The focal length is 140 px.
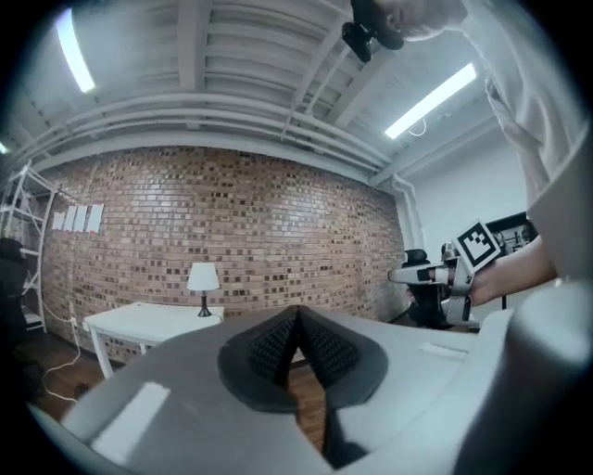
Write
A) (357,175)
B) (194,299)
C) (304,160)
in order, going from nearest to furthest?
(194,299)
(304,160)
(357,175)

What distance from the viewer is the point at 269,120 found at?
1.204m

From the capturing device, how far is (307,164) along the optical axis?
69.22 inches

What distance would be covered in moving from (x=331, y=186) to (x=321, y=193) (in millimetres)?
248

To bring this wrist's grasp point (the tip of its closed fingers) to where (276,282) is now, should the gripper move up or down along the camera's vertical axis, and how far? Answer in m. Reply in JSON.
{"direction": "down", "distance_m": 0.379}

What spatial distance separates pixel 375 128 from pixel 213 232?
2.592 meters

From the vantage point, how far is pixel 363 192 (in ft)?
6.966

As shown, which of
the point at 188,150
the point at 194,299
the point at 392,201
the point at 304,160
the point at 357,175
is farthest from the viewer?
the point at 392,201

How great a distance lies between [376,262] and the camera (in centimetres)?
190.6

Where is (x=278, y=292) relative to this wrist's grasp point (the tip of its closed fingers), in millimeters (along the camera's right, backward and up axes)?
(-175, -1164, -477)

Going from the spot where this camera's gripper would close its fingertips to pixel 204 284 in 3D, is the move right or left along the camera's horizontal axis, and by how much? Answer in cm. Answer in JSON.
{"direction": "left", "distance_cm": 58.6}

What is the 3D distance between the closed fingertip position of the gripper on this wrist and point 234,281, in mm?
1216

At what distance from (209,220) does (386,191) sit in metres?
3.038

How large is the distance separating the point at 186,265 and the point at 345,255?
1.683 meters

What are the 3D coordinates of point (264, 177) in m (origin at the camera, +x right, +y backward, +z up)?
(-0.350, -1.469, 0.661)

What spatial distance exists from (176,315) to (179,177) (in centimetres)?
125.4

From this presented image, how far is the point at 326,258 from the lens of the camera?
156.2cm

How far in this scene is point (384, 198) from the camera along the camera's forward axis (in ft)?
7.797

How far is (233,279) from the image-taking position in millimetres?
1141

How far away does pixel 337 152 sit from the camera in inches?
74.19

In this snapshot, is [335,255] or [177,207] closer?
[177,207]

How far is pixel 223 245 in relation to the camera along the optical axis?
1170 millimetres

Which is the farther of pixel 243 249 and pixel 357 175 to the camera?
pixel 357 175

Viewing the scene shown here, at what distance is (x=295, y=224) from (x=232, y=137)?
4.356ft

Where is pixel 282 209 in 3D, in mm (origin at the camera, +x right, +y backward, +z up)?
(-148, -1470, 297)

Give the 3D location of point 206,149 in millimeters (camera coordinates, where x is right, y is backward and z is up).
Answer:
(-1009, -1265, 981)

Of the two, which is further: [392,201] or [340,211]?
[392,201]
